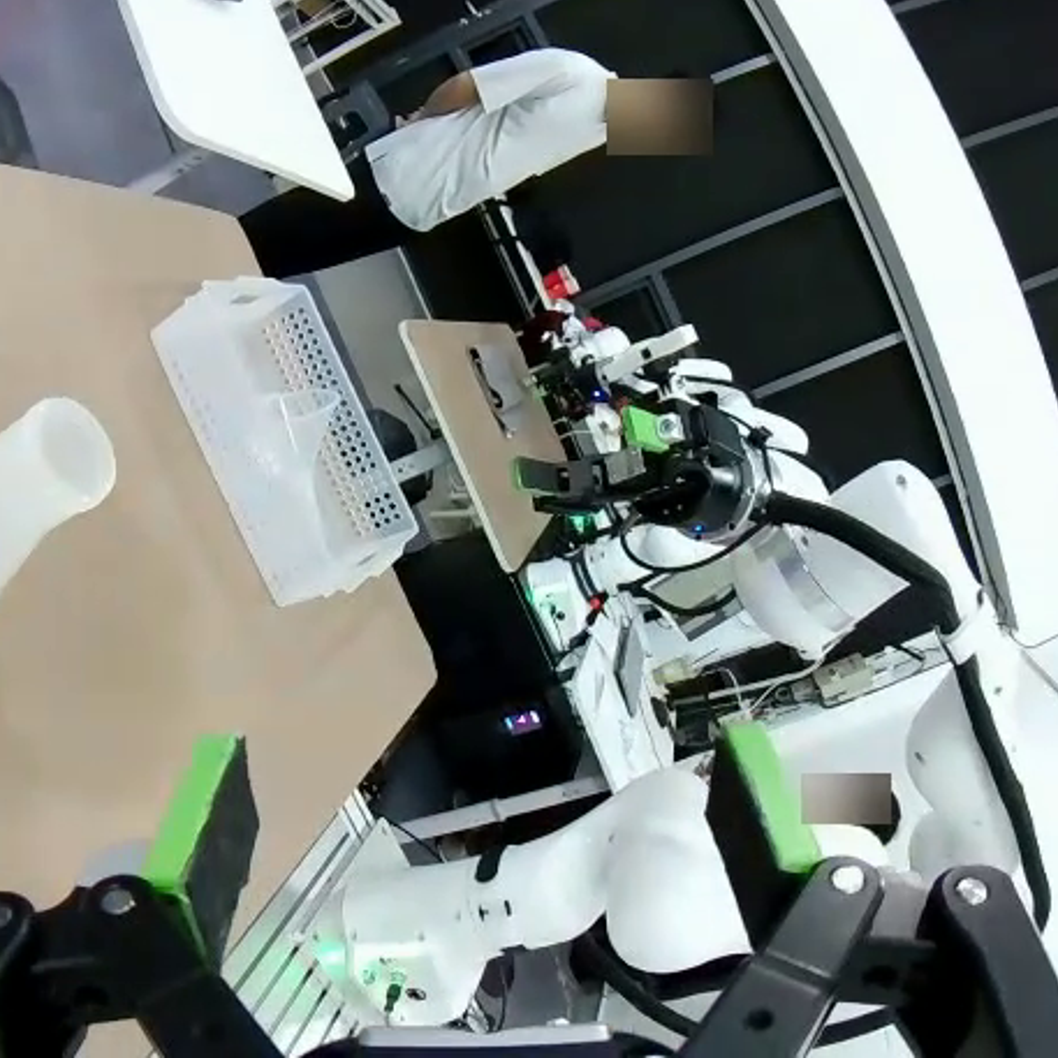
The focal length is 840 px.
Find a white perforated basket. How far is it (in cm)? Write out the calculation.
Position in the image: (260, 438)
Edge pixels: (214, 282), (356, 587)
Size in the image = sqrt((356 - 214)^2 + (587 - 282)^2) = 336 px
Actual size: about 29.0 cm
Distance = focal length * actual size / size in the image = 840 * 29.0 / 336 = 72.5 cm
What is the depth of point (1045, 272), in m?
4.082
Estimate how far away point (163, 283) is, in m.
0.715
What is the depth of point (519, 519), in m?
1.979
